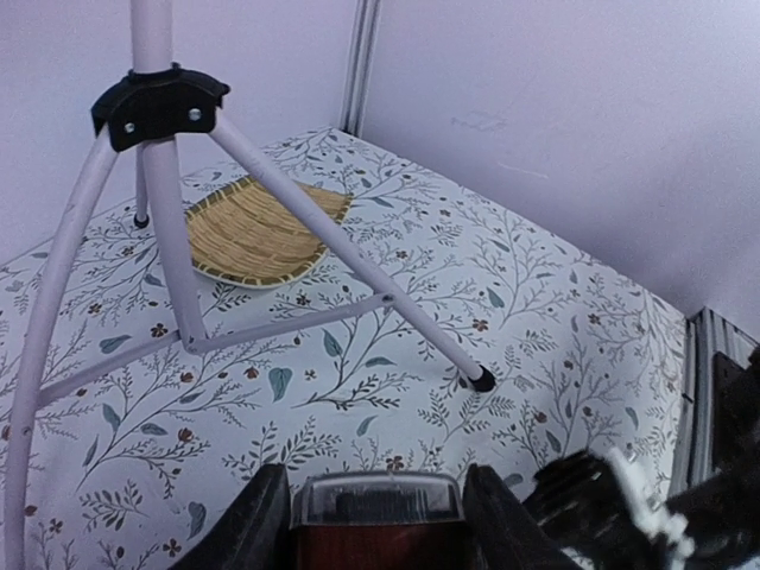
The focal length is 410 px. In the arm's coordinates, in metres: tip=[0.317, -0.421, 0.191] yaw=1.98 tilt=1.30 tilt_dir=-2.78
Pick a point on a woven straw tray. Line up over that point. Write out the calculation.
Woven straw tray: at (249, 242)
Where the gripper would land: (378, 485)
Offset right in the picture ≈ -0.111 m
Offset up in the picture ≈ 0.316 m
Picture right, in the arm's axes = (cos(yaw), sin(yaw)) = (cos(1.98), sin(1.98)) = (-0.398, 0.917)
Picture up, in the arm's axes = (-sin(yaw), cos(yaw)) = (-0.917, -0.398)
Move = offset right * picture right + offset up * picture up = -0.111 * (-0.398, 0.917) + 0.316 * (-0.917, -0.398) = (-0.246, -0.228) m
New position = tip + move = (0.317, -0.421) + (-0.246, -0.228) = (0.071, -0.649) m
Length of the move = sqrt((-0.246)^2 + (-0.228)^2) = 0.335 m
Already lined up (within 0.02 m)? 0.335 >= 0.02, so no
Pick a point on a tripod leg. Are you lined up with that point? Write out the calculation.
Tripod leg: at (228, 137)
Where the gripper would land: (378, 485)
Offset right in the picture ≈ -0.076 m
Offset up in the picture ≈ 0.137 m
Picture right, in the arm's axes = (cos(yaw), sin(yaw)) = (cos(1.98), sin(1.98)) = (-0.398, 0.917)
Picture up, in the arm's axes = (-sin(yaw), cos(yaw)) = (-0.917, -0.398)
Move = offset right * picture right + offset up * picture up = -0.076 * (-0.398, 0.917) + 0.137 * (-0.917, -0.398) = (-0.095, -0.124) m
New position = tip + move = (0.317, -0.421) + (-0.095, -0.124) = (0.222, -0.545) m
Length of the move = sqrt((-0.095)^2 + (-0.124)^2) = 0.156 m
Lined up (within 0.02 m)? 0.156 >= 0.02, so no
